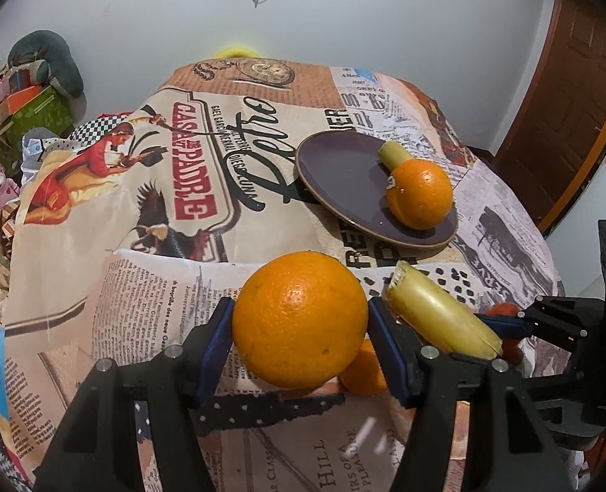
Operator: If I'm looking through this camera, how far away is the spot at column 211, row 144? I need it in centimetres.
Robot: Around 28.6 centimetres.
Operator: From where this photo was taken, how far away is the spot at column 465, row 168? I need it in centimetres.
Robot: Around 35.1 centimetres.
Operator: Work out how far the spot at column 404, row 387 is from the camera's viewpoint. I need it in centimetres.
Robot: Around 6.6 centimetres.
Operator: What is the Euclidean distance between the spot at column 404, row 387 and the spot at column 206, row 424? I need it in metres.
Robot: Around 0.111 metres.
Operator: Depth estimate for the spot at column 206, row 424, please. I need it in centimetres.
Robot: Around 11.0 centimetres.
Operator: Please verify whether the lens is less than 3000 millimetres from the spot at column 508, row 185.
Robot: Yep.
